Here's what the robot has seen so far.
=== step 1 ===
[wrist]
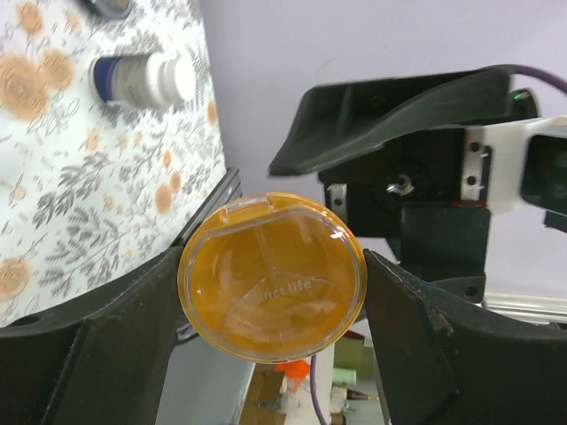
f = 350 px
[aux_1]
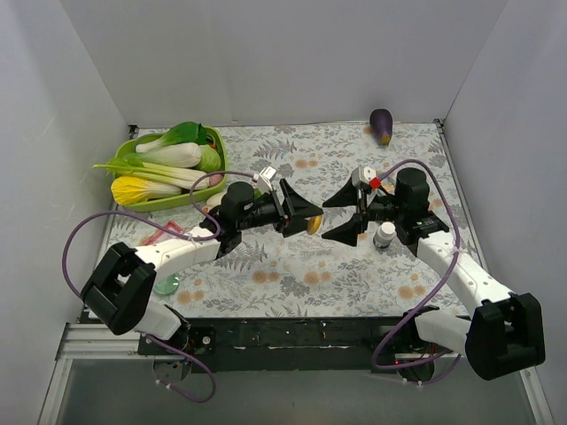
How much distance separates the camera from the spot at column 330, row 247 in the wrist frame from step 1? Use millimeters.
131mm

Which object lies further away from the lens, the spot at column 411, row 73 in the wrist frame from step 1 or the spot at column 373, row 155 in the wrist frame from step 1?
the spot at column 411, row 73 in the wrist frame from step 1

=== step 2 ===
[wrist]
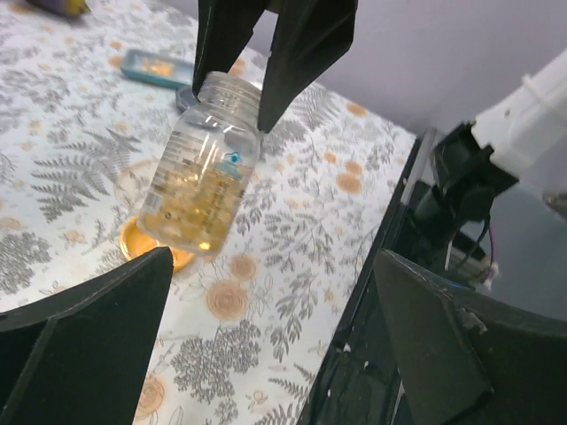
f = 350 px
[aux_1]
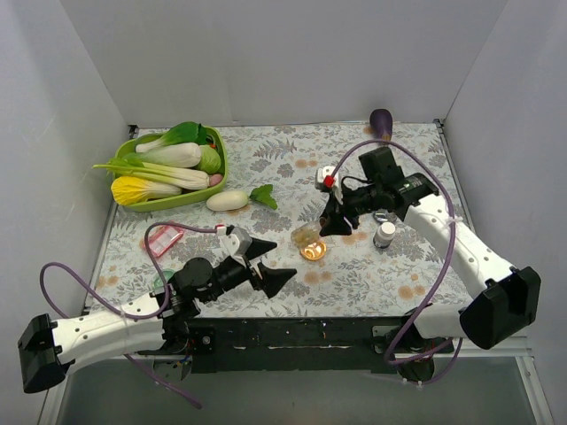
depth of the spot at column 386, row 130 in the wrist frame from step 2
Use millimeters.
634mm

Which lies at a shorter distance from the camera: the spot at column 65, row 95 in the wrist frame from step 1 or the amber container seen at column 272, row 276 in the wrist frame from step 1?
the amber container seen at column 272, row 276 in the wrist frame from step 1

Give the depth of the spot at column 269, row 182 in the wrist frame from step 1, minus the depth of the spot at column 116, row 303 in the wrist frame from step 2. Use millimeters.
643mm

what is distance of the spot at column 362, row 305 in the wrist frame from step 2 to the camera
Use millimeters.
379mm

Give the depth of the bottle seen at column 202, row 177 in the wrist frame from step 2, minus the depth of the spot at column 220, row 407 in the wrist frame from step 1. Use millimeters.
-531mm

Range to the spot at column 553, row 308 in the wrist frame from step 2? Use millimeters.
456mm

